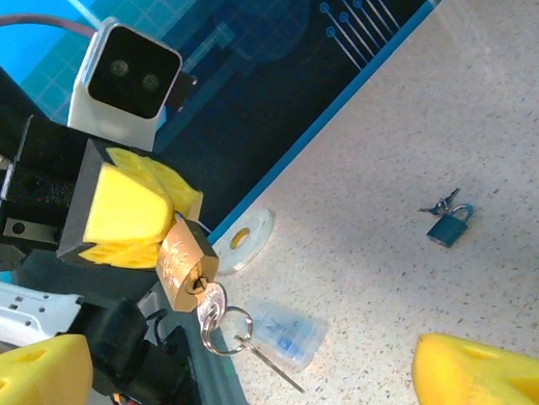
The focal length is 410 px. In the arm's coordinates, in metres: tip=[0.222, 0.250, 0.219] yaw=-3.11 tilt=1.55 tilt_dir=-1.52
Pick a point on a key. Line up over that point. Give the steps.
Key: at (251, 348)
Going straight down, the gripper lands: below the image
Error right in the image ≈ -0.168 m
Error up in the image ≈ 0.236 m
Image right, in the arm's axes = (cos(yaw), sin(yaw)) = (cos(-3.11), sin(-3.11)) = (-1.000, -0.032)
Image up, in the arm's axes = (-sin(yaw), cos(yaw)) = (0.032, -1.000)
Move = error right · image right + error up · image up = -0.168 · (-1.000, -0.032) + 0.236 · (0.032, -1.000) = (0.176, -0.231) m
Goal = tip + move = (0.222, 0.250) + (0.176, -0.231) = (0.398, 0.019) m
Distance to move = √(0.176² + (-0.231)²) = 0.290 m
Lined up before the move (within 0.02 m)? 0.290 ≥ 0.02, so no
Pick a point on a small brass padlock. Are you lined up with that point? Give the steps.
Small brass padlock: at (447, 231)
Going straight down, the gripper lands: below the image
Error right in the image ≈ 0.054 m
Error up in the image ≈ 0.227 m
Image right, in the arm's axes = (cos(yaw), sin(yaw)) = (cos(-3.11), sin(-3.11)) = (-1.000, -0.032)
Image up, in the arm's axes = (-sin(yaw), cos(yaw)) = (0.032, -1.000)
Move = error right · image right + error up · image up = 0.054 · (-1.000, -0.032) + 0.227 · (0.032, -1.000) = (-0.047, -0.229) m
Goal = tip + move = (0.222, 0.250) + (-0.047, -0.229) = (0.175, 0.021) m
Distance to move = √((-0.047)² + (-0.229)²) = 0.234 m
Lined up (within 0.02 m)? 0.234 ≥ 0.02, so no
